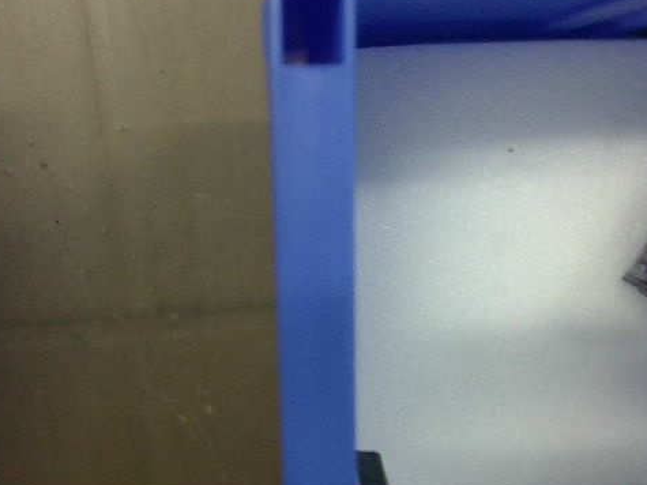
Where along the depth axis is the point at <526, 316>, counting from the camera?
28.9cm
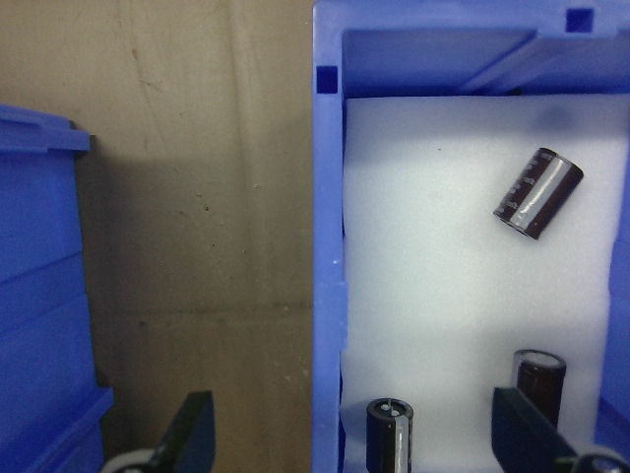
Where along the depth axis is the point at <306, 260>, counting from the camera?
32.3cm
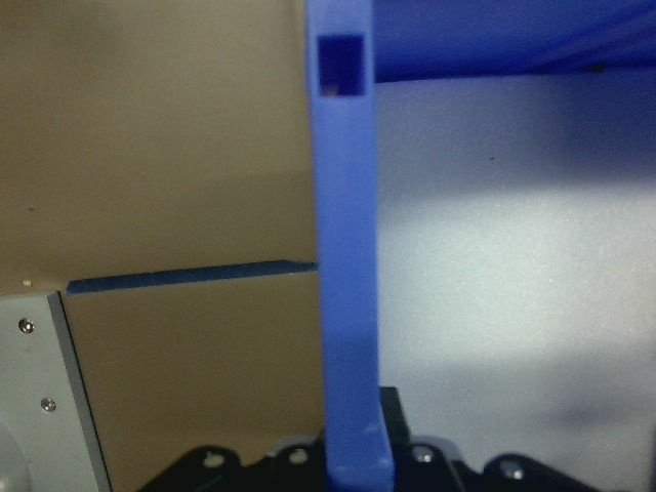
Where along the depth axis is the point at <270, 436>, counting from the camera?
34.4cm
